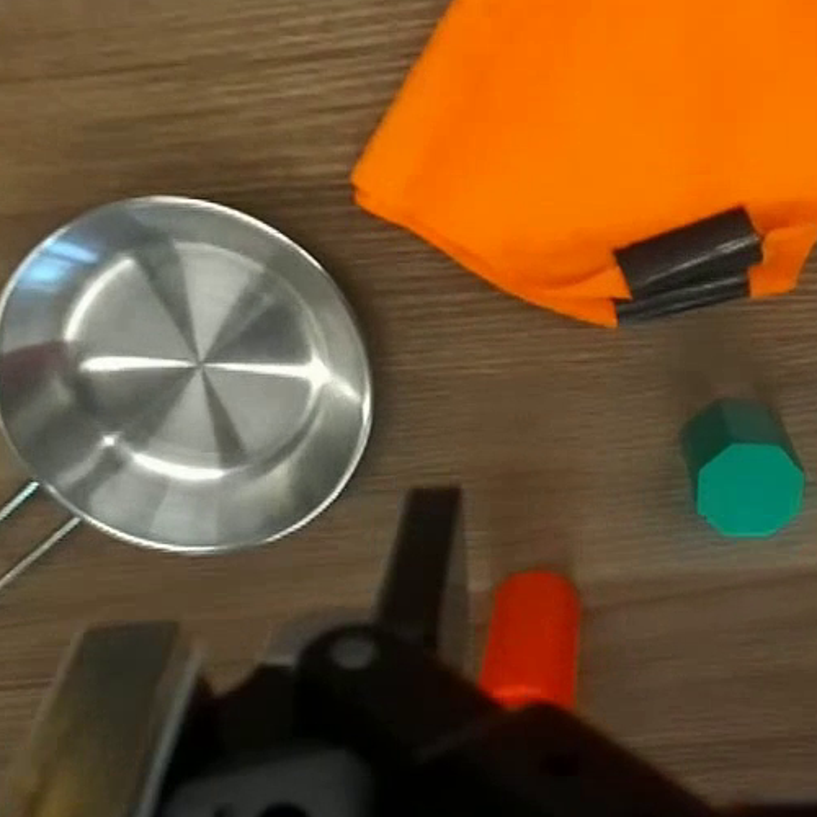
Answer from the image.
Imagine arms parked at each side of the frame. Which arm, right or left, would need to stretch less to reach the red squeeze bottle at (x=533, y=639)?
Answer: Right.
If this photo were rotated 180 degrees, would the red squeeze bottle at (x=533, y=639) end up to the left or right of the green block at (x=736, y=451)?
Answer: Right.
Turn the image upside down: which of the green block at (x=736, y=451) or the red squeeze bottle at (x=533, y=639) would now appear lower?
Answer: The green block.
